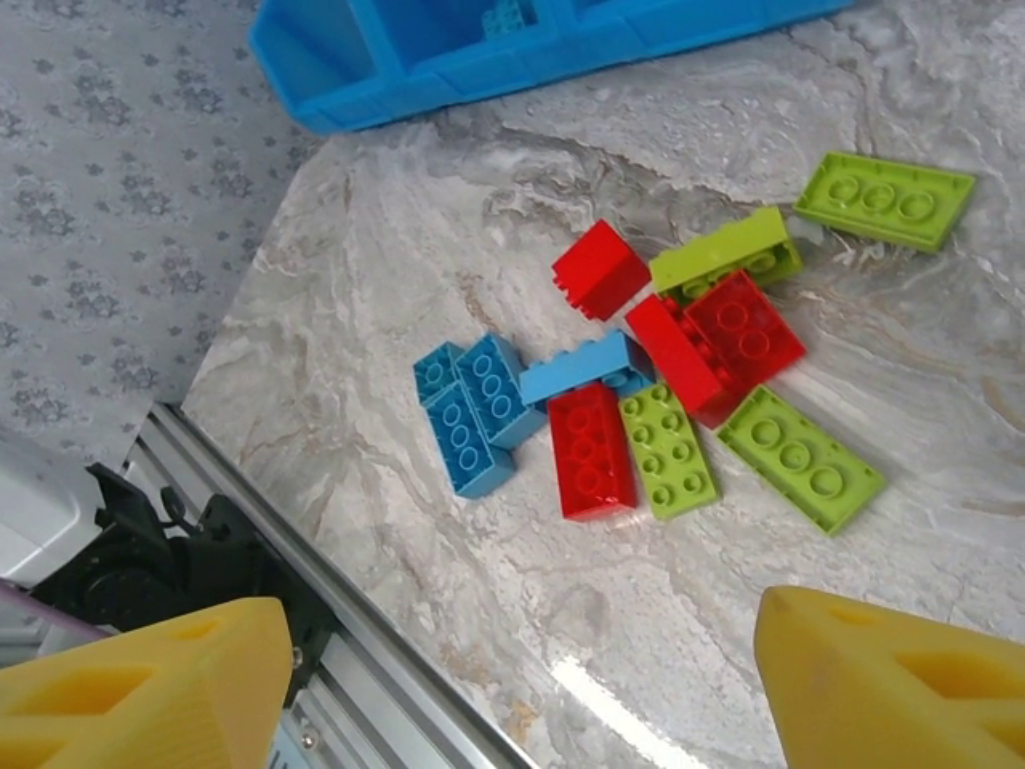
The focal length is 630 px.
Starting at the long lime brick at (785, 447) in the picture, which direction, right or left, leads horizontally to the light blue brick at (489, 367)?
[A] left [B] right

[A]

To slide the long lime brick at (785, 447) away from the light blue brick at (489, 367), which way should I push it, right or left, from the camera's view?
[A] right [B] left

[A]

